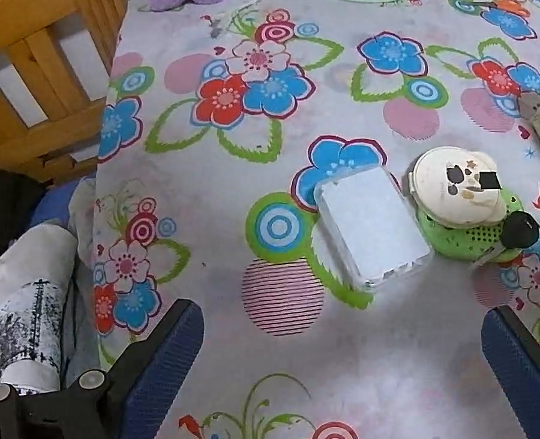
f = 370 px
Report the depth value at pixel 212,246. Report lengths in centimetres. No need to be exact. 28 centimetres
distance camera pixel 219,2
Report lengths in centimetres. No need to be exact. 45 centimetres
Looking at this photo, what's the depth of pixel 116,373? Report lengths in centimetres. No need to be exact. 8 centimetres
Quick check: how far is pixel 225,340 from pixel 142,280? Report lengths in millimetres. 82 millimetres
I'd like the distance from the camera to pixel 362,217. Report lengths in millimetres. 245 millimetres
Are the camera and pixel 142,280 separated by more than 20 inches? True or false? False
